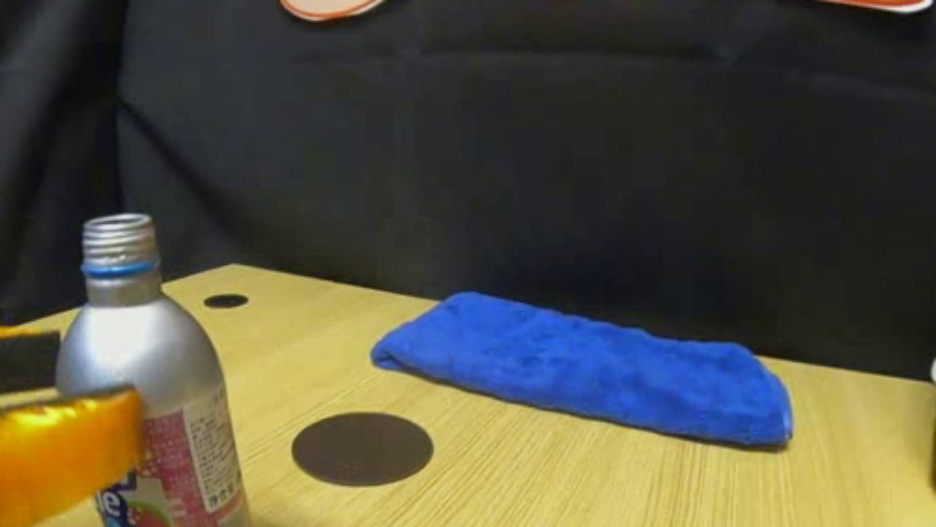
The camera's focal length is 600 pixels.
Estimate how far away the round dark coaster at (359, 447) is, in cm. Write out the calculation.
Real span ≈ 9.3 cm
Edges: (292, 449), (434, 449)
Span in the image = 434 - 292 = 142 px
Distance from the camera = focal length * real span / span in the image = 600 * 9.3 / 142 = 39.3 cm
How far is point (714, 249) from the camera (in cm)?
51.0
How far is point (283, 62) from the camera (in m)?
0.662
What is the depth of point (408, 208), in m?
0.642
